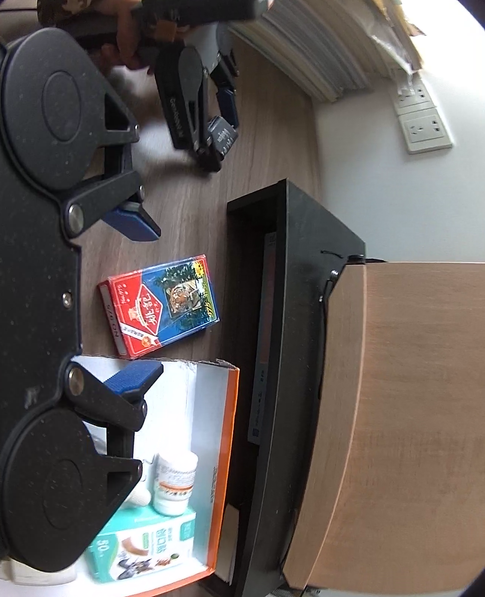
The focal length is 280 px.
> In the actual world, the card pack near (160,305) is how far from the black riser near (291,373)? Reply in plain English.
In the real scene, the card pack near (160,305) and the black riser near (291,373) are separated by 11.5 centimeters, point to point.
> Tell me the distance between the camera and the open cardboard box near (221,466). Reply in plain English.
The estimated depth of the open cardboard box near (221,466) from the camera is 20.2 centimeters.
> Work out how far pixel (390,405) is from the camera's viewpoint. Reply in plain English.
Pixel (390,405) appears at a camera distance of 20.2 centimeters.
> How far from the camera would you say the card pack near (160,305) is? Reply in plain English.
The camera sees the card pack near (160,305) at a depth of 20.2 centimeters.
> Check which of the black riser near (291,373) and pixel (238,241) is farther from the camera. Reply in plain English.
Of the black riser near (291,373) and pixel (238,241), the one with the larger depth is pixel (238,241).
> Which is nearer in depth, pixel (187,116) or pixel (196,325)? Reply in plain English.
When pixel (187,116) and pixel (196,325) are compared by distance to the camera, the closer is pixel (187,116).
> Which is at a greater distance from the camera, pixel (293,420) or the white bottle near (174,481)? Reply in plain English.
Ranking pixel (293,420) and the white bottle near (174,481) by depth, the farther comes out as pixel (293,420).
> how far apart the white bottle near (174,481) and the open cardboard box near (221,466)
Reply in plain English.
Taking depth into account, the white bottle near (174,481) and the open cardboard box near (221,466) are 4.1 centimeters apart.
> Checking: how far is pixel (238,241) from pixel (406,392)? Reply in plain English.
Measured in 3D, the distance from pixel (238,241) to pixel (406,392) is 22.2 centimeters.
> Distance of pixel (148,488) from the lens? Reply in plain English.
The estimated depth of pixel (148,488) from the camera is 19.3 centimeters.
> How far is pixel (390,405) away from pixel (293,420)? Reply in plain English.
The estimated distance from pixel (293,420) to pixel (390,405) is 9.1 centimeters.
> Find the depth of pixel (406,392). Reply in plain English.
Pixel (406,392) has a depth from the camera of 19.6 centimeters.
